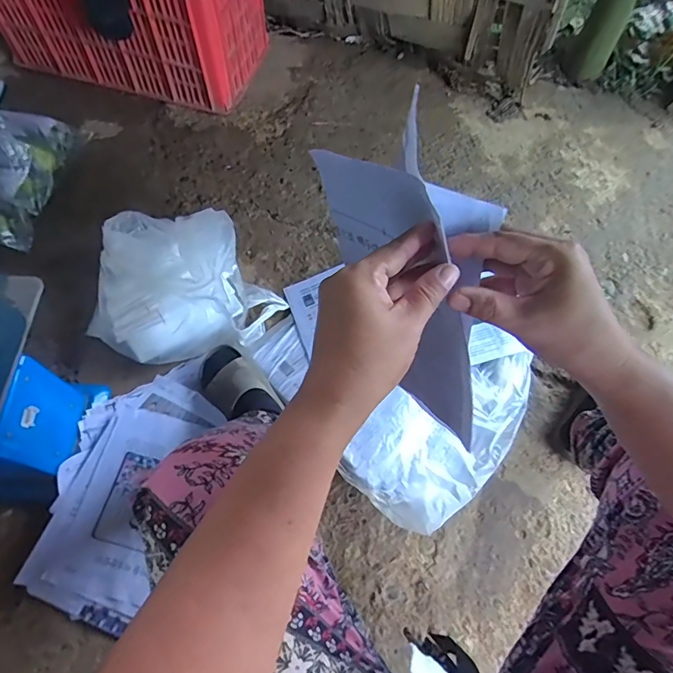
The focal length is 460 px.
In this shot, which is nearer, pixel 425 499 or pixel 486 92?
pixel 425 499

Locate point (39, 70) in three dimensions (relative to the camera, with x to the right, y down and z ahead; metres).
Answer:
(-0.762, -0.683, 1.175)

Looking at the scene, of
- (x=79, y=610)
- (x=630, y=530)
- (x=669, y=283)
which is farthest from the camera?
(x=669, y=283)

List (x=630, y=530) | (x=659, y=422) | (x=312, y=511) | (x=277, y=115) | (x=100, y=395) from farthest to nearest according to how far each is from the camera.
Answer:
(x=277, y=115)
(x=100, y=395)
(x=630, y=530)
(x=659, y=422)
(x=312, y=511)

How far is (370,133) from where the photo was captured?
117.1cm

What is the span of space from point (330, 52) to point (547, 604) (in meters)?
1.36

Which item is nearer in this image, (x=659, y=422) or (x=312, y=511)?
(x=312, y=511)

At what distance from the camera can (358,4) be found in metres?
1.16

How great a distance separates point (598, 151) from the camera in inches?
45.91

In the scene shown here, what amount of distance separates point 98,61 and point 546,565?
1.44 m

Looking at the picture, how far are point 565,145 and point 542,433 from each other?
0.79 m

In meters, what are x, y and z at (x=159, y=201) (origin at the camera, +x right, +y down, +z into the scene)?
(-0.394, -0.300, 1.018)

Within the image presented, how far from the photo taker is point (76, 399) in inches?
29.66

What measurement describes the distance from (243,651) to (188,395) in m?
0.60

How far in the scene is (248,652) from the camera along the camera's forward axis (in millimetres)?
238

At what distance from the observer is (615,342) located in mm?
293

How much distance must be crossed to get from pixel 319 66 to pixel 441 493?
1136 millimetres

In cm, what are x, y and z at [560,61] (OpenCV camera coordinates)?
(67.5, -83.1, 137.9)

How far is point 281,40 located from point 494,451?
1169mm

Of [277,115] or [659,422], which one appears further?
[277,115]

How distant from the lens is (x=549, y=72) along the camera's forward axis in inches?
51.55

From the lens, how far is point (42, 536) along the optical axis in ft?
2.28

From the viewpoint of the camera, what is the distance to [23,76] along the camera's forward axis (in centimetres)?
117.8
